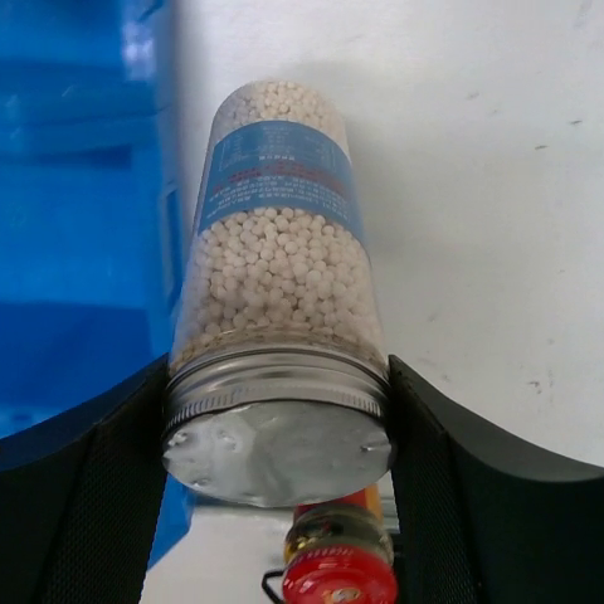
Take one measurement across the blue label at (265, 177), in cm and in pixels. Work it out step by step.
Physical size ≈ 5.1 cm
Edge pixels: (209, 174), (354, 184)
Size in pixels = √((354 - 209)² + (184 - 174)²) = 145 px
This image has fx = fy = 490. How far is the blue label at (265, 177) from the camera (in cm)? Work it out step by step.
Distance from the camera = focal length · physical size / size in pixels = 490 · 5.1 / 145 = 17.2 cm
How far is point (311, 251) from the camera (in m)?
0.133
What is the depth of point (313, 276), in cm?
12.7
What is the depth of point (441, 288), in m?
0.333
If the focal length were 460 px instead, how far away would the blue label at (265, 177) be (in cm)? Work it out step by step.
Distance from the camera = focal length · physical size / size in pixels = 460 · 5.1 / 145 = 16.2 cm
